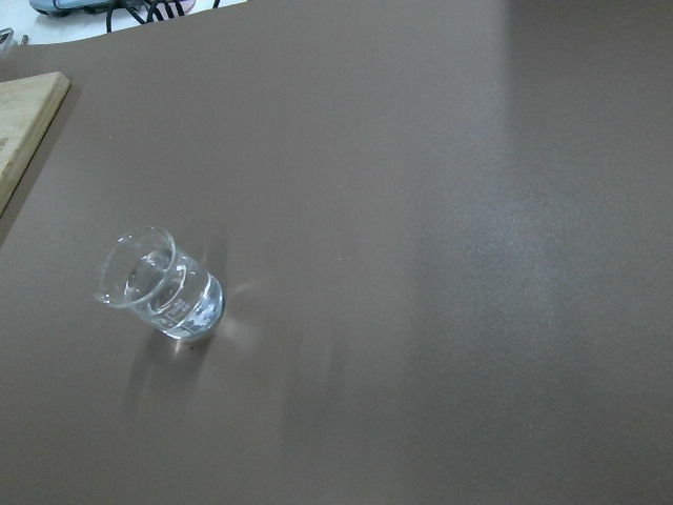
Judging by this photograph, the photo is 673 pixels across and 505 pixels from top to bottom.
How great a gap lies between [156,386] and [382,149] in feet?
0.68

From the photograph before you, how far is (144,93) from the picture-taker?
1.462 ft

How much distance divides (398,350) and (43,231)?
0.31m

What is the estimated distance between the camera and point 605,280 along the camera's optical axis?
0.24m

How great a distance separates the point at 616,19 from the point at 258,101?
26.1cm

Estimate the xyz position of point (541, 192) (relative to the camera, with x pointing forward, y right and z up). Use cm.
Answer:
(27.8, 11.6, 3.4)

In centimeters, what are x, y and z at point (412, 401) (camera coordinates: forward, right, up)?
(24.5, 3.8, -7.6)

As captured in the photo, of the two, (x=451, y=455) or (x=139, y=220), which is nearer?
(x=451, y=455)

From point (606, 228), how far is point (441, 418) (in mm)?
132

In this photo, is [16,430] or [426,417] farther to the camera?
[16,430]

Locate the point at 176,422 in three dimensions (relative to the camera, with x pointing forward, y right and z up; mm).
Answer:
(279, -93, -98)

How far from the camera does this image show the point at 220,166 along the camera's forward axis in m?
0.37

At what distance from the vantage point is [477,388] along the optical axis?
0.24m

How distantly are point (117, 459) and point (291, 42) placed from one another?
33.9 cm

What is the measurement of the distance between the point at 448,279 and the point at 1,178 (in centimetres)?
39.4

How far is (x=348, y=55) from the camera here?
385mm

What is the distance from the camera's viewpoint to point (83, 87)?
0.48m

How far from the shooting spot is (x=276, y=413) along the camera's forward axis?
26.3 centimetres

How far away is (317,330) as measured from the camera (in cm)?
27.9

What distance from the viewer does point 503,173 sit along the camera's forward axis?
0.29 metres

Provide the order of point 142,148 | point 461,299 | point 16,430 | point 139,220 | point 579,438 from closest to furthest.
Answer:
point 579,438, point 461,299, point 16,430, point 139,220, point 142,148

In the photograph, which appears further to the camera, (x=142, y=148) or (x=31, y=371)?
(x=142, y=148)

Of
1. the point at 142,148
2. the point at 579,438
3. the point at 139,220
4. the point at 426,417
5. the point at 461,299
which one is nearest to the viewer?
the point at 579,438
